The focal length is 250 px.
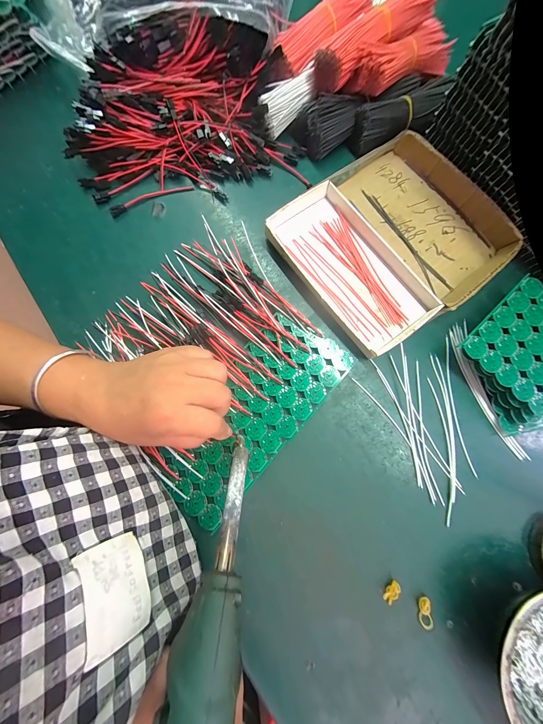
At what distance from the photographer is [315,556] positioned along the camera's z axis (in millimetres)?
241

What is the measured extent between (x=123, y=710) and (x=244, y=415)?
0.184 meters

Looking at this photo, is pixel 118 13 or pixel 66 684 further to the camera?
pixel 118 13

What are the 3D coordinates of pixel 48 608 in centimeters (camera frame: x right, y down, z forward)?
(-12.2, 13.5, 13.9)

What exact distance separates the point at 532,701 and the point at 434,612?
0.283ft

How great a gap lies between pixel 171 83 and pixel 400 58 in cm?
26.0

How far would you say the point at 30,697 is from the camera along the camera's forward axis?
0.123m

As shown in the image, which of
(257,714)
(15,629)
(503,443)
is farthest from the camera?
(257,714)

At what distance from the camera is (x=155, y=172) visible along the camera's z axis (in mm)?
306

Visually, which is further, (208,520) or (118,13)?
(118,13)

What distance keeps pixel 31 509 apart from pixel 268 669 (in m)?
0.238

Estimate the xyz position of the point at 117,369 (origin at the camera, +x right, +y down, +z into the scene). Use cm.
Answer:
(-12.6, 0.6, 20.9)

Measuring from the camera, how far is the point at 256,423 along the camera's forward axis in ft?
0.830

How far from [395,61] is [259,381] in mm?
366

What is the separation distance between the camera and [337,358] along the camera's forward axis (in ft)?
0.863

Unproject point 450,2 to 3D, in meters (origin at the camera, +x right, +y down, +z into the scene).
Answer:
(0.334, -0.668, 0.473)

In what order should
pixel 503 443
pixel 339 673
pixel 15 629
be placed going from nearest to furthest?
pixel 15 629, pixel 339 673, pixel 503 443

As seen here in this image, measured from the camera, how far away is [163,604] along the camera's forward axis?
18.1 centimetres

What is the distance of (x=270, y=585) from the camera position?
0.772ft

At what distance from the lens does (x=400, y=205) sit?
0.966 ft

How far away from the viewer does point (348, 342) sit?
0.274m

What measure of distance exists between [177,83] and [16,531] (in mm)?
468

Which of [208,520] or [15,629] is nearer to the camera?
[15,629]
